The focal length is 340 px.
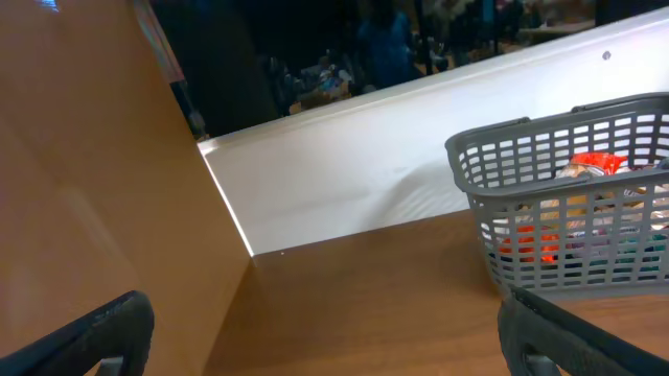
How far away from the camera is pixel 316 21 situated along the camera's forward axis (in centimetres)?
88.8

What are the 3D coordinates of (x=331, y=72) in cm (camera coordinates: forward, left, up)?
(92.7, 1.0, 31.8)

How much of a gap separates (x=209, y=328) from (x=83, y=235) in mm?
373

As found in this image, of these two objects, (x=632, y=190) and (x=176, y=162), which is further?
(x=176, y=162)

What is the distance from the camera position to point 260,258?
1062mm

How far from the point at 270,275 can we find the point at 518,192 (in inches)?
27.41

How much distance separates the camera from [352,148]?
924mm

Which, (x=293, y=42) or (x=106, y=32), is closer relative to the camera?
(x=106, y=32)

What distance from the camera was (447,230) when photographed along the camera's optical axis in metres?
0.916

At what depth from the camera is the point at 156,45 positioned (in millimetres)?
867

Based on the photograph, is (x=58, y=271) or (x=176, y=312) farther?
(x=176, y=312)

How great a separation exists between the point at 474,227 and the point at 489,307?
0.280 meters

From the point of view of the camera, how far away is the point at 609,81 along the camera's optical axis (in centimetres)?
81.7

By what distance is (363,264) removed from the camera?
891mm

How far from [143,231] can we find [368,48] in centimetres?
69.0

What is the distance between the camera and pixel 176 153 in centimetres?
83.4

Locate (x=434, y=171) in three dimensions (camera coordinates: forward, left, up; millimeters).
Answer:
(939, -273, 47)

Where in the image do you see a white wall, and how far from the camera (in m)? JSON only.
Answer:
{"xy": [345, 178], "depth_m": 0.961}
